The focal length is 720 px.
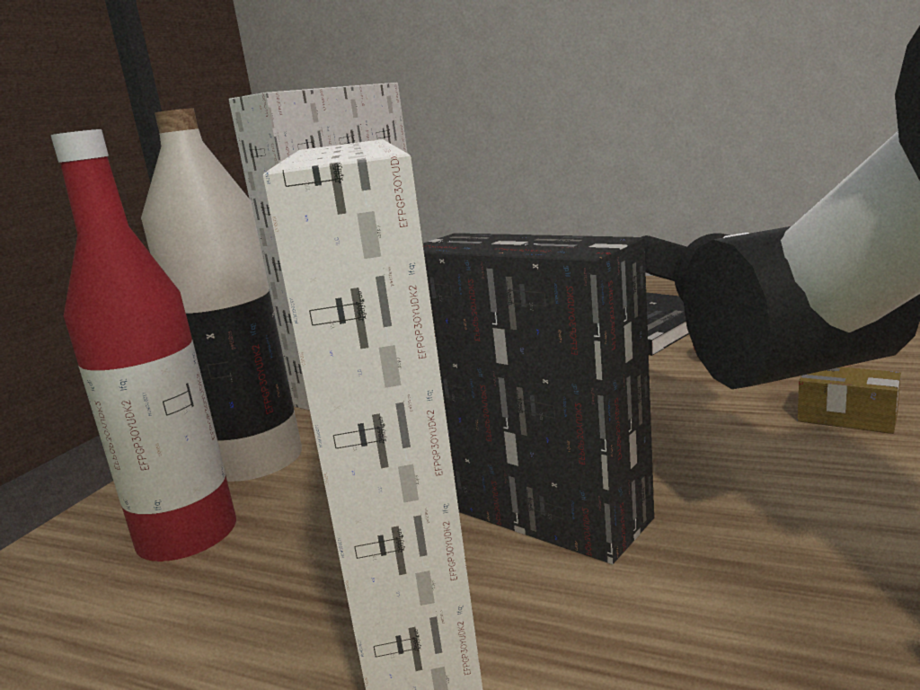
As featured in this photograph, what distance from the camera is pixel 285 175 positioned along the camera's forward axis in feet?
0.851

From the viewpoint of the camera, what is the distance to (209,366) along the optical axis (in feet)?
1.956

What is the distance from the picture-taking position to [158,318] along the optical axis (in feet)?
1.584

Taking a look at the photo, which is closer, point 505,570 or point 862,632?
point 862,632

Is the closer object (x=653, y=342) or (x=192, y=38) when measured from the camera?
(x=653, y=342)

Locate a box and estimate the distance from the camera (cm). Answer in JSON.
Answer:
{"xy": [546, 384], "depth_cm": 44.5}

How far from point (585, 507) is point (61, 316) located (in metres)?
2.848

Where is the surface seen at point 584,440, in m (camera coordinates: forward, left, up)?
(0.441, -0.076, -0.059)

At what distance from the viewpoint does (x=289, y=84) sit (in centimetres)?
354.8

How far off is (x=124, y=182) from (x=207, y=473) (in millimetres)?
2879

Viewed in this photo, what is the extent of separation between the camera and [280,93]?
66.2 cm

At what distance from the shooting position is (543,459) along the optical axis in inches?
18.41

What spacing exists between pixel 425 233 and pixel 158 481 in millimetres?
3065

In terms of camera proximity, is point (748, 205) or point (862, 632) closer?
point (862, 632)

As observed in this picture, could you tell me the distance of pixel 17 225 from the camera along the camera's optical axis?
261.9 centimetres

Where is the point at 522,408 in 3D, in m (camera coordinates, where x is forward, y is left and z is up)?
(0.465, -0.040, -0.041)

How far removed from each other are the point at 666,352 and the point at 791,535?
14.07 inches

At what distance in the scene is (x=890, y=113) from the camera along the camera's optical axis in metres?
2.531
